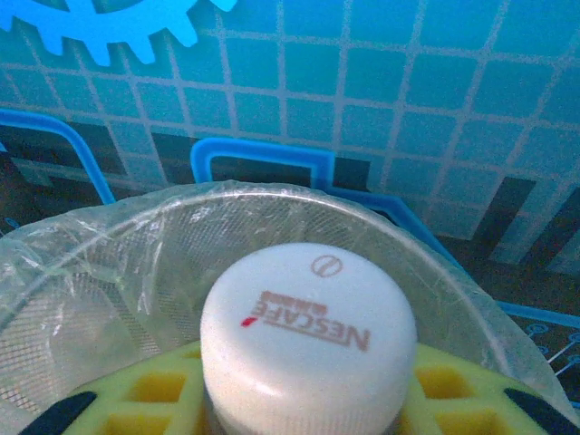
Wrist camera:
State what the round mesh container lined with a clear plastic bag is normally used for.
holding trash

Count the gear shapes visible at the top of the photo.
one

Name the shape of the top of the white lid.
round

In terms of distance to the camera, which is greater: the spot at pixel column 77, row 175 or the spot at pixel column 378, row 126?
spot at pixel column 77, row 175

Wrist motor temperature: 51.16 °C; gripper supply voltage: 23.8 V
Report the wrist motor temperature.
51.16 °C

